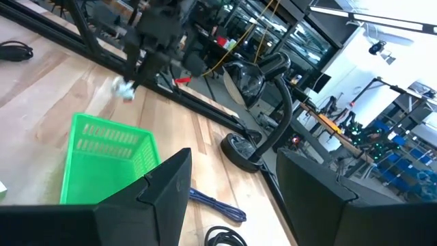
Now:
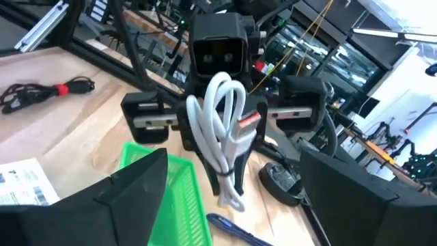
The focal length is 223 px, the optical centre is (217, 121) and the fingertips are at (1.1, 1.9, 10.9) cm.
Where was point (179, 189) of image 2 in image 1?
[139, 159]
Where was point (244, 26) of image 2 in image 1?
out of view
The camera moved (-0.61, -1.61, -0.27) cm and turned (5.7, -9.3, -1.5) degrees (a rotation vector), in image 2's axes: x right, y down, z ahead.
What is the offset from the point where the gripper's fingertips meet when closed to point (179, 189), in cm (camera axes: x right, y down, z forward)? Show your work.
In image 1: (139, 159)
Lens distortion: small
With the camera's turn undone = (139, 159) rotated by (-5.7, 9.3, 1.5) degrees = (175, 179)
Parallax in y = 179 - 189 = -10 px
Pixels from centre = 179 - 121 = 58 px
Depth = (focal length * move down - pixels from centre * move ahead) / parallax = (223 * (-1.61) - 58 * (-0.27)) / (-10) = (-359.03 - (-15.66)) / (-10) = -343.37 / (-10) = 34.3 cm
Right of the camera = (x - centre x) * depth / focal length = (179 - 217) * 34.3 / 223 = -5.8 cm
Down from the camera = (y - centre y) * depth / focal length = (189 - 121) * 34.3 / 223 = 10.5 cm
From the fingertips = (right, down, depth) - fingertips = (-5.8, 10.5, 34.3) - (1.1, 1.9, 10.9) = (-6.9, 8.6, 23.4) cm
Would closing now pinch that exact spot? no
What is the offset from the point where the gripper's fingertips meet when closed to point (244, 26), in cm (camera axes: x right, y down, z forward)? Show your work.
In image 1: out of view, so can't triangulate
Estimated depth ~ 19.0 cm
Right of the camera = (x - centre x) * depth / focal length = (244 - 217) * 19.0 / 223 = 2.3 cm
Down from the camera = (y - centre y) * depth / focal length = (26 - 121) * 19.0 / 223 = -8.1 cm
From the fingertips = (right, down, depth) - fingertips = (2.3, -8.1, 19.0) - (1.1, 1.9, 10.9) = (1.2, -10.0, 8.1) cm
Would closing now pinch that exact spot? no
